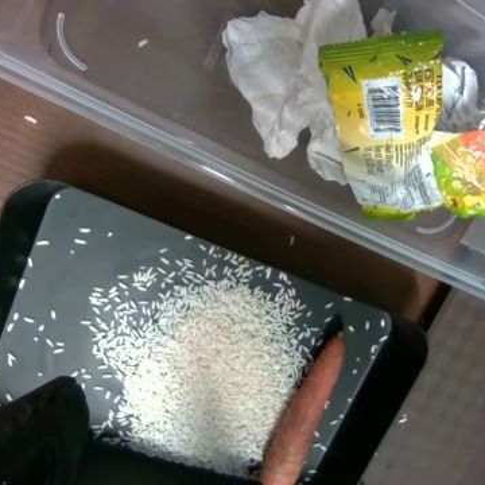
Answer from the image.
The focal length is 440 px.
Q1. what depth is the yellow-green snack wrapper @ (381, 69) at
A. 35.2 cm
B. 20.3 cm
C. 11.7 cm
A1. B

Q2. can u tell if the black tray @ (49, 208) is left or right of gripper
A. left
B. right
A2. A

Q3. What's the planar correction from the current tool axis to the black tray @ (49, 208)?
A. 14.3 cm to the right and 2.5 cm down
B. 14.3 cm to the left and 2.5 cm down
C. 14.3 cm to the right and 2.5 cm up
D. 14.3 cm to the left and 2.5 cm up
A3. B

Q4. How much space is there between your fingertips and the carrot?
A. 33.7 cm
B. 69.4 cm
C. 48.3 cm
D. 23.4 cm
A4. D

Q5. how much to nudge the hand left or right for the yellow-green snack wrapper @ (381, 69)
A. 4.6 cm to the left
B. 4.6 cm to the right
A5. B

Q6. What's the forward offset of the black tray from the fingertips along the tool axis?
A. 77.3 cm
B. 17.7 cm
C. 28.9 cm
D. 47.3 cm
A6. B

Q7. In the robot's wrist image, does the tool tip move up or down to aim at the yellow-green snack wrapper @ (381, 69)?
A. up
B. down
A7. A

